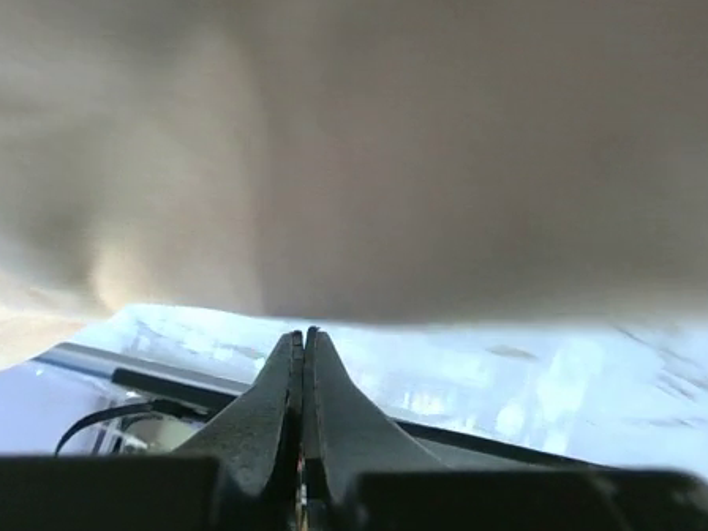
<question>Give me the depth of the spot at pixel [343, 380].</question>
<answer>approximately 4.2 inches</answer>
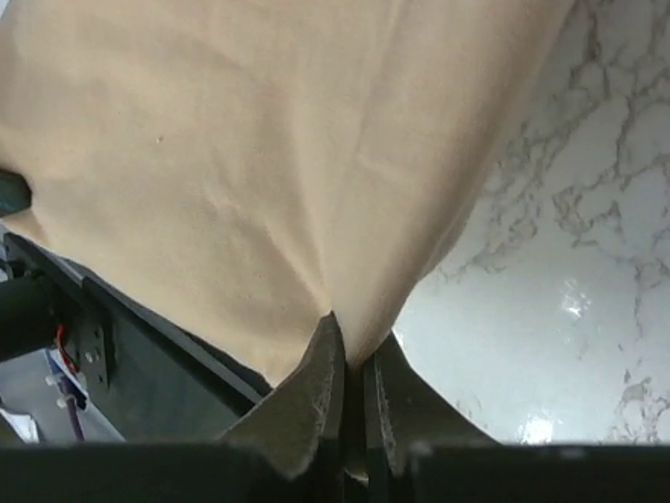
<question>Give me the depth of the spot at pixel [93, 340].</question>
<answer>approximately 17.8 inches</answer>
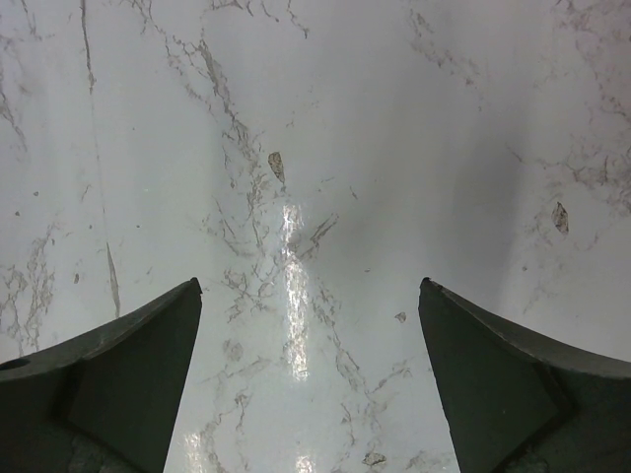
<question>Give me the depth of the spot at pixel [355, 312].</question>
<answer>approximately 7.6 inches</answer>
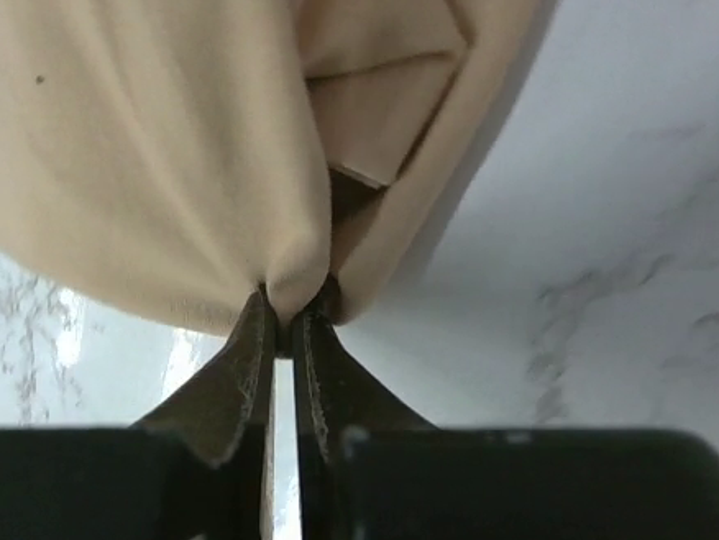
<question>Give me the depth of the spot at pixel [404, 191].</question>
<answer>approximately 5.2 inches</answer>
